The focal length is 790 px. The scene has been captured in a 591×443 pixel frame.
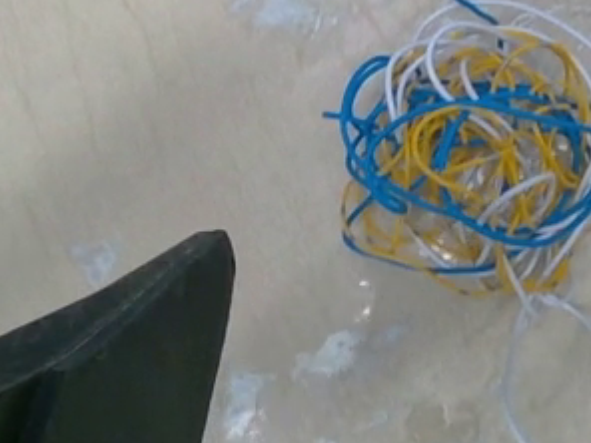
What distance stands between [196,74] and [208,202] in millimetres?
45

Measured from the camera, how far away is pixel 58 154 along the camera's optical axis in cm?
29.1

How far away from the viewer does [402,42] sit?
0.261 metres

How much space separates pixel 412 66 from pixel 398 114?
0.061ft

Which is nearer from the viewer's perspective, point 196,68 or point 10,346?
point 10,346

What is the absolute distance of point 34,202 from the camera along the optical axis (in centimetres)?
29.3

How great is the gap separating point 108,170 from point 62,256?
3.3 cm

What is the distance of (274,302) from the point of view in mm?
270

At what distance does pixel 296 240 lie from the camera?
0.269m

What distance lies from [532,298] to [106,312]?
17.4 centimetres

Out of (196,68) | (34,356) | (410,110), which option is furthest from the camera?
(196,68)

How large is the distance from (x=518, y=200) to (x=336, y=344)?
0.077 meters

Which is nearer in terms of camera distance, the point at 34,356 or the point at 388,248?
the point at 34,356

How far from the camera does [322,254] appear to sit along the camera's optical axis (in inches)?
10.51

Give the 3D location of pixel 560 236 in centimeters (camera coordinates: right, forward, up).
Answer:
(8.2, 23.6, -0.5)

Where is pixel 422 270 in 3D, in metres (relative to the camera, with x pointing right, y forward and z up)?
(0.042, 0.258, -0.016)

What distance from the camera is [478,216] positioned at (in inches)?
9.35

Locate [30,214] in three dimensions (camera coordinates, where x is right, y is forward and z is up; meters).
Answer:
(-0.091, 0.293, 0.003)

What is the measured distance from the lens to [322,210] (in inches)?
10.53

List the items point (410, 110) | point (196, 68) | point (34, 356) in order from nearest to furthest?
1. point (34, 356)
2. point (410, 110)
3. point (196, 68)

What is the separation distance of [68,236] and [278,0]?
10.9 cm

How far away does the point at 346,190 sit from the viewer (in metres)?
0.265
